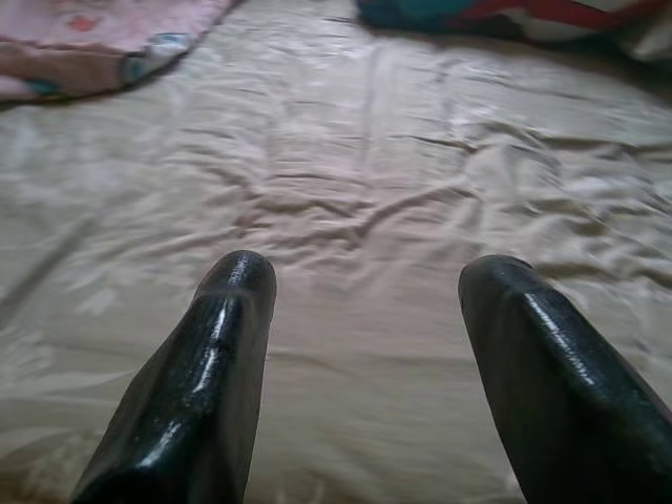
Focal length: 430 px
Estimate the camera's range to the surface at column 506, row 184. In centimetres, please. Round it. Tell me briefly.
Somewhere near 58 cm.
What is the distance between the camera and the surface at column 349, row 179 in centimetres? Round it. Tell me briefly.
About 55 cm.
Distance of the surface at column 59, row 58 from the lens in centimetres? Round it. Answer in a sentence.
The surface at column 59, row 58 sits about 59 cm away.
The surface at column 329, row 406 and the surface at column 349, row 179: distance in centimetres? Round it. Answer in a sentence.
It comes to 31 cm.
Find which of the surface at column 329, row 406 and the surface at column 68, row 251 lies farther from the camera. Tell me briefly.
The surface at column 68, row 251, I'd say.
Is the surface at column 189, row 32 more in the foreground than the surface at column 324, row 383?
no
